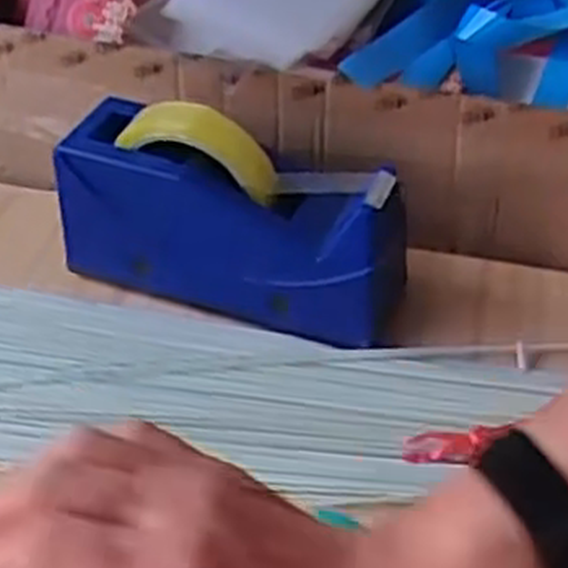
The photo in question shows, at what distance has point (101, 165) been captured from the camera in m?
0.589

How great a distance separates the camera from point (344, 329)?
58.9 cm

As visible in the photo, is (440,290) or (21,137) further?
(21,137)

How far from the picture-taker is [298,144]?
0.671 meters

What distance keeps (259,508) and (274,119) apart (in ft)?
1.220

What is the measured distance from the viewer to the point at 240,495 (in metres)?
0.343

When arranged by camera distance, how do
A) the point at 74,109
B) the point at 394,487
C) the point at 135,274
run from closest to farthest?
the point at 394,487
the point at 135,274
the point at 74,109

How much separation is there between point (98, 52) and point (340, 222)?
0.229m

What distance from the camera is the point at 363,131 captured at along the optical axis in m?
0.648

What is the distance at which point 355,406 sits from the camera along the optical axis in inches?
22.26

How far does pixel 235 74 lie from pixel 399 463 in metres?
0.272

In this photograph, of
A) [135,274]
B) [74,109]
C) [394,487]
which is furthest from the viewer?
[74,109]

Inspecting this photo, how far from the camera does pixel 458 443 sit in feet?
1.755

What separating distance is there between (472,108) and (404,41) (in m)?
0.079

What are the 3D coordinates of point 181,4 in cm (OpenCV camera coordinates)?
(-6.7, -18.2, 65.5)

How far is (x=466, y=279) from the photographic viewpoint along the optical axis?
0.643 metres

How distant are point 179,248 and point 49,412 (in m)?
0.114

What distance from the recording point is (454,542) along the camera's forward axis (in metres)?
0.334

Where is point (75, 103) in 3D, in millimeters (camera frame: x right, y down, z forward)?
(-147, -128, 720)

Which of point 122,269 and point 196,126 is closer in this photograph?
point 196,126

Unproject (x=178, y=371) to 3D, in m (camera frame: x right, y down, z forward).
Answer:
(-0.059, 0.049, 0.590)

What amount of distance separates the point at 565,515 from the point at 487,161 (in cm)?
34.1
